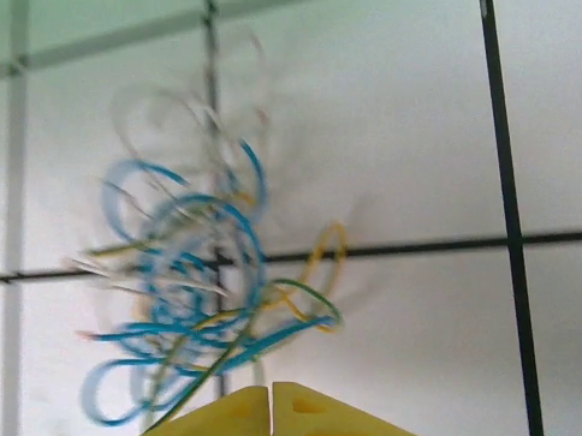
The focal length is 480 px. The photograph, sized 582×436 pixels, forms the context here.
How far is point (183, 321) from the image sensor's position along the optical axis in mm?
173

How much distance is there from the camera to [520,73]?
156mm

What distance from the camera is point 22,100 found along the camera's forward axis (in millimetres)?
213

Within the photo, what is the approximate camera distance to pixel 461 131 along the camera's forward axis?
158mm

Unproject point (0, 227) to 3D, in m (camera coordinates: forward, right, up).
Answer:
(0.206, -0.132, -0.004)

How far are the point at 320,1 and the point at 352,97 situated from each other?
0.040 m

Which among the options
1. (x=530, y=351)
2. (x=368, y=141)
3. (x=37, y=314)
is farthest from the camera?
(x=37, y=314)

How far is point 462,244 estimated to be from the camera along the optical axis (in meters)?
0.153

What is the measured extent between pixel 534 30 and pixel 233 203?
11.4 cm

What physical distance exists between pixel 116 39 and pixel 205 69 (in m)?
0.047

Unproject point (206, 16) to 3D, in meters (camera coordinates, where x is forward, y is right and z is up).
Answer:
(0.191, -0.034, 0.081)

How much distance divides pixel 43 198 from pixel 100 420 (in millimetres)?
97

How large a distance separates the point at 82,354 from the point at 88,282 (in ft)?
0.096

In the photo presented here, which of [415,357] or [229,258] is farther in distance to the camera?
[229,258]

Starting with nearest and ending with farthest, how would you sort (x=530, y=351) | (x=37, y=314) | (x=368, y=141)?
(x=530, y=351) → (x=368, y=141) → (x=37, y=314)

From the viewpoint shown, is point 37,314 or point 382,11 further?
point 37,314

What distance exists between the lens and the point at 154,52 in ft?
0.643

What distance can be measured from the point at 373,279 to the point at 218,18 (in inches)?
4.66

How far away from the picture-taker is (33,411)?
0.187m

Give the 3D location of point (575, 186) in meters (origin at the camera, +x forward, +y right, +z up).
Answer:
(0.147, 0.085, 0.009)

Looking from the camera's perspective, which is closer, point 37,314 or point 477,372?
point 477,372

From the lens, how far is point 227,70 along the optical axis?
0.608ft

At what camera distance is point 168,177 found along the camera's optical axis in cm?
18.6
